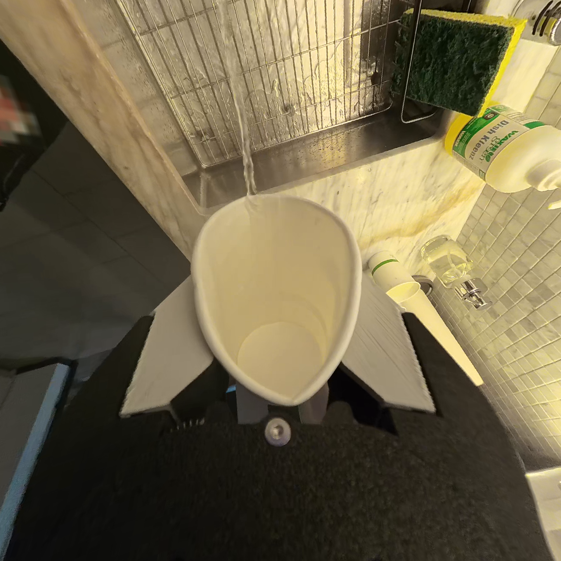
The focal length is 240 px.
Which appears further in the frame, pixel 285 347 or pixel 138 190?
pixel 138 190

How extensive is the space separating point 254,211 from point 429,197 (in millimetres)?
483

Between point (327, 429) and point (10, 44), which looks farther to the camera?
point (10, 44)

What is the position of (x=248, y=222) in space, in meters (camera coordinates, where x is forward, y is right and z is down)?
(0.131, -0.018, -0.032)

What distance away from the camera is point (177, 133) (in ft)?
1.48

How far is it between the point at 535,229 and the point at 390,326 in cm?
51.6

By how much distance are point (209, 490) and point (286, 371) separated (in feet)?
0.42

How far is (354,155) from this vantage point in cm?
41.5

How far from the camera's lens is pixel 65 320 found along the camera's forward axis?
6.247 feet

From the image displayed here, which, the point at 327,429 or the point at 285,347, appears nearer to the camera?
the point at 327,429

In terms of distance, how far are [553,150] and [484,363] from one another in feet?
1.80

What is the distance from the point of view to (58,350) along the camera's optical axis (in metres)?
2.23

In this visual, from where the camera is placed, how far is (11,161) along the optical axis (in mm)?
585

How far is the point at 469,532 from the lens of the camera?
0.128ft

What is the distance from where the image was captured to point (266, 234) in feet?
0.45

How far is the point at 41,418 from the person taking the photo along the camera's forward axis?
6.743ft

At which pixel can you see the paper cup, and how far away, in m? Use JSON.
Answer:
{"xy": [278, 303], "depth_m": 0.164}

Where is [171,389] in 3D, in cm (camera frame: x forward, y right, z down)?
(6.4, -3.0, 3.0)
